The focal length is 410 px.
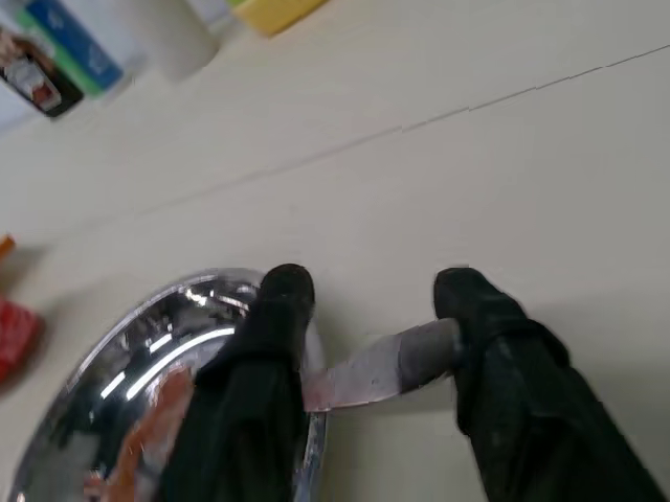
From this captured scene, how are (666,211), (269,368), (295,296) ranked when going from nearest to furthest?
(269,368) → (295,296) → (666,211)

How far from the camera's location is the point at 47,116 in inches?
25.99

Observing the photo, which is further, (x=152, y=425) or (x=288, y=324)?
(x=152, y=425)

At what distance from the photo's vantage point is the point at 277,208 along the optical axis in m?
0.245

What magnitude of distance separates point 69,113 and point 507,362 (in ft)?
2.524

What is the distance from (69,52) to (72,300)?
0.407 metres

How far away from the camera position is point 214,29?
55.1cm

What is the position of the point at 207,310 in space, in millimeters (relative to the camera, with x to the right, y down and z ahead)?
(-57, 28, 193)

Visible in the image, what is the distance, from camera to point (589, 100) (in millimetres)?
185

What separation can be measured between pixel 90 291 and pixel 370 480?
24.8 centimetres

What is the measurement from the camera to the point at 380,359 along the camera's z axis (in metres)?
0.083

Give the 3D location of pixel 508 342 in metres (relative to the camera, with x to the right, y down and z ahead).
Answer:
(0.029, 0.015, 0.066)

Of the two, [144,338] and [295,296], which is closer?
[295,296]

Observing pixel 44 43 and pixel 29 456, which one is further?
pixel 44 43

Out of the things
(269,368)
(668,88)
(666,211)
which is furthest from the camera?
(668,88)

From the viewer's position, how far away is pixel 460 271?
0.095 meters

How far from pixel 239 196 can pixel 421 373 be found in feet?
0.722

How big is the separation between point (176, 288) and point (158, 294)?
0.012m

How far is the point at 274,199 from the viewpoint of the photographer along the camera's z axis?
0.830 ft

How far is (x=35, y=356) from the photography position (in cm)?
27.0

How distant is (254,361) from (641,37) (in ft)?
0.780

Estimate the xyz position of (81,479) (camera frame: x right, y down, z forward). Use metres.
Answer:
(-0.108, 0.100, 0.178)

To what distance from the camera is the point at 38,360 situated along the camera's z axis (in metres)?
0.265
